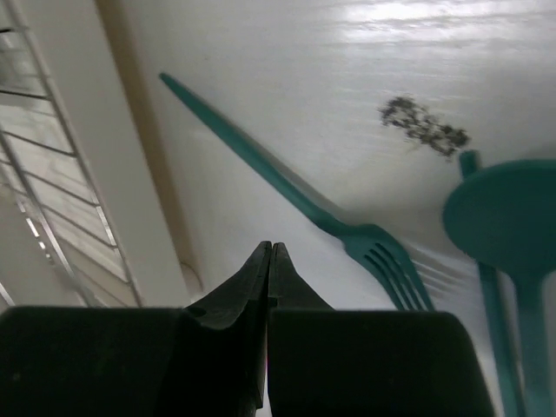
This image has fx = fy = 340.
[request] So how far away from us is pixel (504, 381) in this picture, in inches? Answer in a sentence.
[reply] The distance between the lens and pixel (504, 381) is 5.3 in.
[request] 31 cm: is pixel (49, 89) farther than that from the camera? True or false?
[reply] False.
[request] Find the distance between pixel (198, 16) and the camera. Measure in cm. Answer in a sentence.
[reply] From the viewpoint of this photo, pixel (198, 16) is 15.0 cm away.
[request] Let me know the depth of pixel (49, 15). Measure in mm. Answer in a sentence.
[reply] Measured from the camera, pixel (49, 15) is 151 mm away.
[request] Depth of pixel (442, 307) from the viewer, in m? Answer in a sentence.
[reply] The distance from the camera to pixel (442, 307) is 0.139 m.
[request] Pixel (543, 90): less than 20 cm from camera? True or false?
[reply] True.
